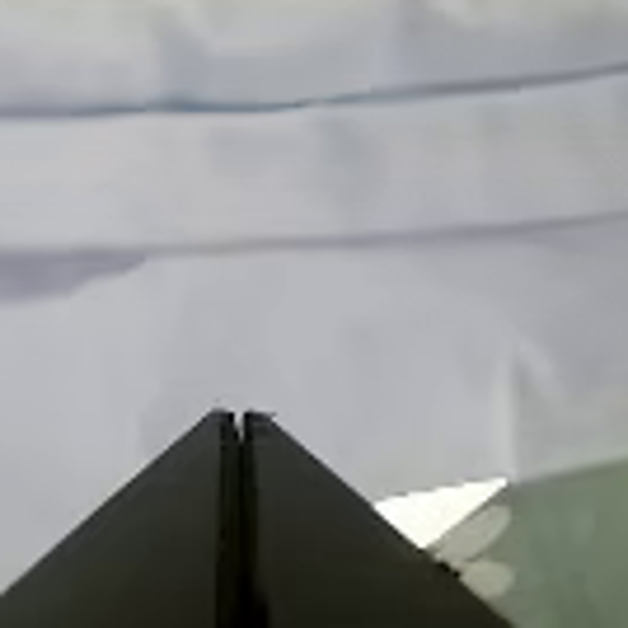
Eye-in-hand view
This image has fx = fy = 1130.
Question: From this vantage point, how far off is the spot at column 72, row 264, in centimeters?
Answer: It's roughly 32.1 cm from the lens.

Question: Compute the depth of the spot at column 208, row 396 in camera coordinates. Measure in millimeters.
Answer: Maybe 350 mm.

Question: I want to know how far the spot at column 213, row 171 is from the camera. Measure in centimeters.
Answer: Looks like 34.8 cm.

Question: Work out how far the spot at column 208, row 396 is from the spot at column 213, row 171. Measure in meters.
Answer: Close to 0.070 m.

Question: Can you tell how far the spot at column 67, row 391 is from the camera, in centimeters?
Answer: The camera is 32.0 cm from the spot at column 67, row 391.

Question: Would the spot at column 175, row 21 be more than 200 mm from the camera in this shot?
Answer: yes

